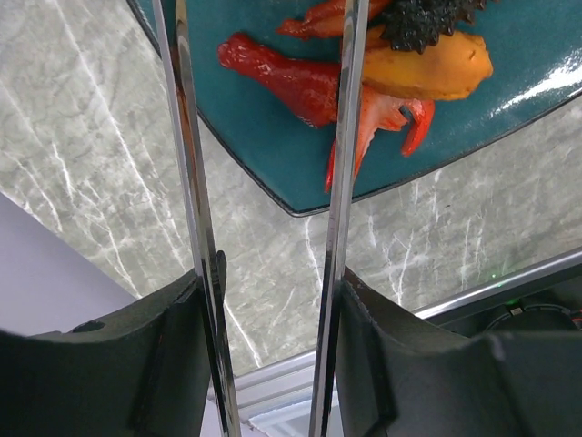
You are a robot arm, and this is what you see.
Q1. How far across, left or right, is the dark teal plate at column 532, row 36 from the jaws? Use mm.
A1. 115 right

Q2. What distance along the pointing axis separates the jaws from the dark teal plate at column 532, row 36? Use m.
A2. 0.086

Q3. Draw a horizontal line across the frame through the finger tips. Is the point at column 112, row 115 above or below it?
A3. above

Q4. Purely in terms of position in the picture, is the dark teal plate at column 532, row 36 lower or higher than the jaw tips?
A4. higher

